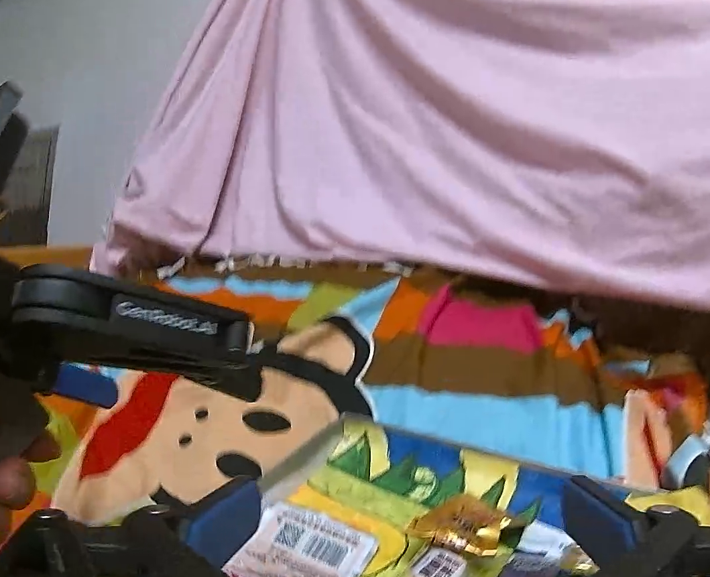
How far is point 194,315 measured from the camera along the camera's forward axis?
0.164m

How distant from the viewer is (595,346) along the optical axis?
549 mm

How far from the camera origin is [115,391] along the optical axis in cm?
26.7

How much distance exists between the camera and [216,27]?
943 millimetres

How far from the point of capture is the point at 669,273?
0.493m

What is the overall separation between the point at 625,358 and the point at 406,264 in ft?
0.987

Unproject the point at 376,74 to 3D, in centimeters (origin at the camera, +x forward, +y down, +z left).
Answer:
(78.3, -35.8, -2.8)

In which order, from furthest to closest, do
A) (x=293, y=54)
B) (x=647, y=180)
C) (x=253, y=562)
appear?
(x=293, y=54), (x=647, y=180), (x=253, y=562)

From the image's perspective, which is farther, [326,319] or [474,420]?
[326,319]

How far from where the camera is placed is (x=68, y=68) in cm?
132.0

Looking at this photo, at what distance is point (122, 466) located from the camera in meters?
0.402

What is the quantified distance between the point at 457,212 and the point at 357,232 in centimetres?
13.9

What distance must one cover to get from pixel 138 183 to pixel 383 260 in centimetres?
51.2

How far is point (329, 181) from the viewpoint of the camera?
2.523 ft

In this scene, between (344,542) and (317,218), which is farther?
(317,218)

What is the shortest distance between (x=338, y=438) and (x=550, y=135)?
43.8cm

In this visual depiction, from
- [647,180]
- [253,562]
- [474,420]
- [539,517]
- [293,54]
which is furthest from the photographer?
[293,54]

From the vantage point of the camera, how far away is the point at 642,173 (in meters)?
0.495

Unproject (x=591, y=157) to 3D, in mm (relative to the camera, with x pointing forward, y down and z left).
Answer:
(537, -164, -275)

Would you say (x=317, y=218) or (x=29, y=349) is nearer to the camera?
(x=29, y=349)

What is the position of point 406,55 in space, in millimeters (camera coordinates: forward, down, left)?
(737, -374, -72)

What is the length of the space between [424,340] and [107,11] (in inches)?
57.85

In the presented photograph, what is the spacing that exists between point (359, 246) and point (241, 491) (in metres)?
0.572
